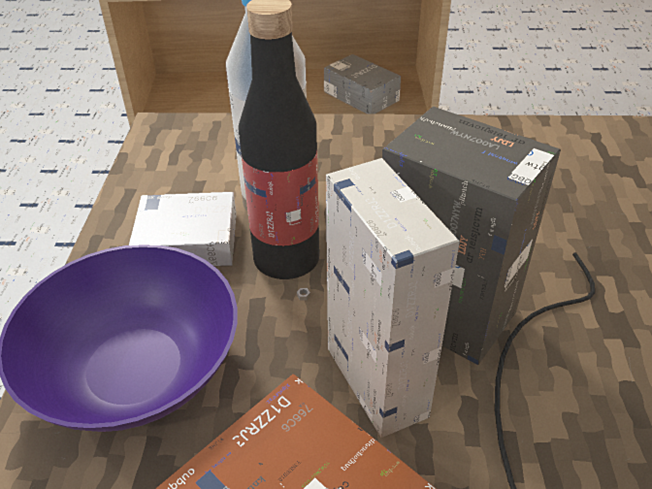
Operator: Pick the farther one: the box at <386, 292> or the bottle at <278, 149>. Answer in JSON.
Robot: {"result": "bottle"}
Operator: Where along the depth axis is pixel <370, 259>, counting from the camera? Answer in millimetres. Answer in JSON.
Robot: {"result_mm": 378}
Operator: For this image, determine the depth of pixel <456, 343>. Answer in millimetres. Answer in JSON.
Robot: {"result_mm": 507}
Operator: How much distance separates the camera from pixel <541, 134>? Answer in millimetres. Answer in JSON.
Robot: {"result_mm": 736}
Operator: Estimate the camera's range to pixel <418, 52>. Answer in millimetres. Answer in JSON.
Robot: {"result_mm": 1583}
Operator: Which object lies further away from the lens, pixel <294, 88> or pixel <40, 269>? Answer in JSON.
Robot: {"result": "pixel <40, 269>"}
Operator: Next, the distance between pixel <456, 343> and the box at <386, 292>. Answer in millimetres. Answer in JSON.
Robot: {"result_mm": 159}
